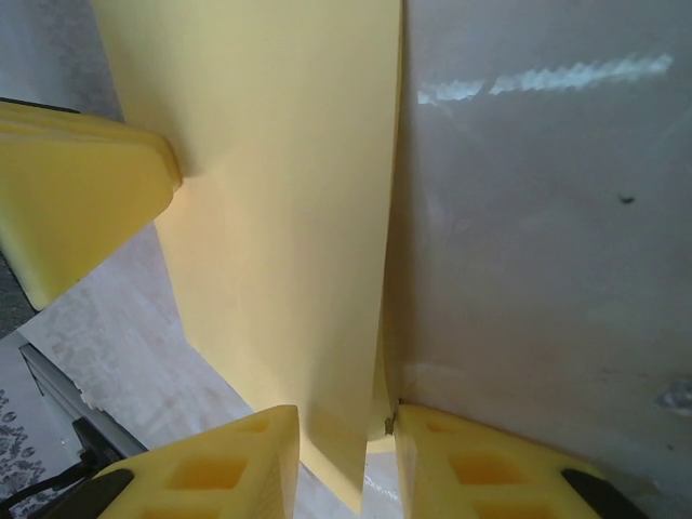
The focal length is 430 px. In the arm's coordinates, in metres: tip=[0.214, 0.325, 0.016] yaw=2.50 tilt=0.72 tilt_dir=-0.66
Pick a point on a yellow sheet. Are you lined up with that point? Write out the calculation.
Yellow sheet: at (270, 96)
Where the gripper would land if lowered straight down: (359, 415)
Gap right in the image ≈ -0.022 m
Gap up in the image ≈ 0.066 m
Image right, in the arm's axes = (cos(yaw), sin(yaw)) = (cos(2.50), sin(2.50)) = (-0.801, 0.598)
Image up, in the arm's axes = (-sin(yaw), cos(yaw)) = (-0.598, -0.801)
Move = gap right * image right + gap up * image up = -0.022 * (-0.801, 0.598) + 0.066 * (-0.598, -0.801) = (-0.022, -0.066) m
Goal = tip + move = (0.214, 0.325) + (-0.022, -0.066) = (0.192, 0.259) m
Distance to move = sqrt((-0.022)^2 + (-0.066)^2) = 0.070 m
Lined up (within 0.02 m)? 0.070 >= 0.02, so no
